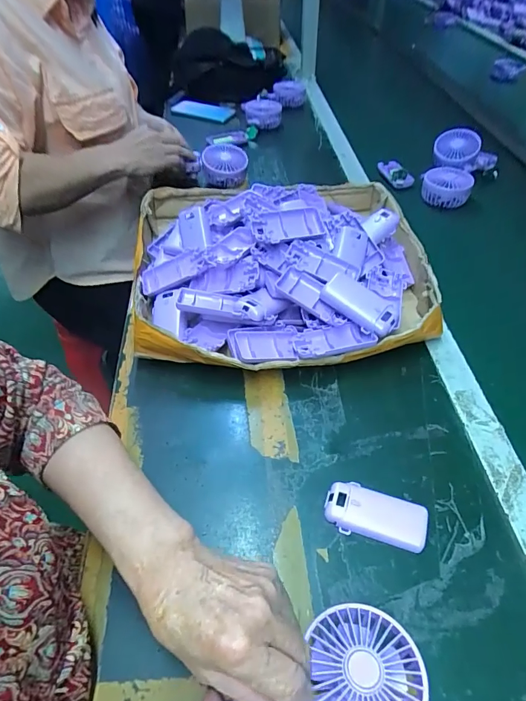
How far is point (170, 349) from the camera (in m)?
0.530
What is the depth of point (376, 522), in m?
0.380
